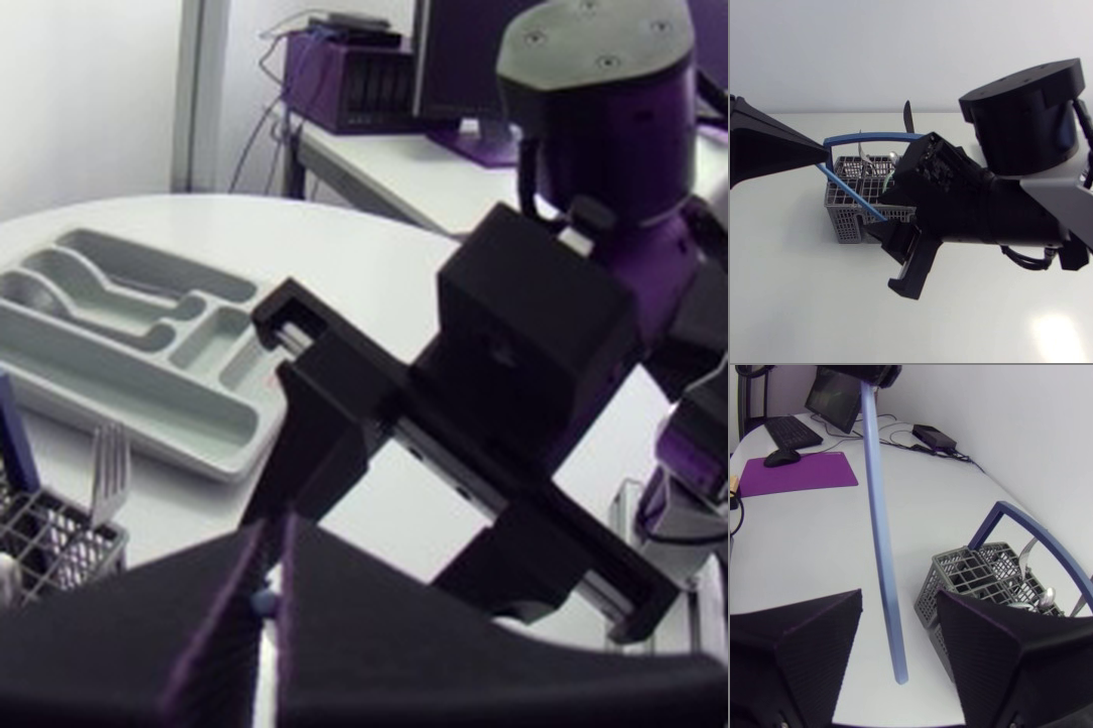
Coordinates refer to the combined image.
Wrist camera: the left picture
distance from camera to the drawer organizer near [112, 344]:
0.62m
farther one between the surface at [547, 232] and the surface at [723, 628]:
the surface at [723, 628]
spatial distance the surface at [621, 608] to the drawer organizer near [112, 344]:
0.53m
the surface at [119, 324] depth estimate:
0.69m
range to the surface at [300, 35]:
1.43m
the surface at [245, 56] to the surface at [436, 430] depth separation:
1.40m
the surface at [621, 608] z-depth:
0.19m
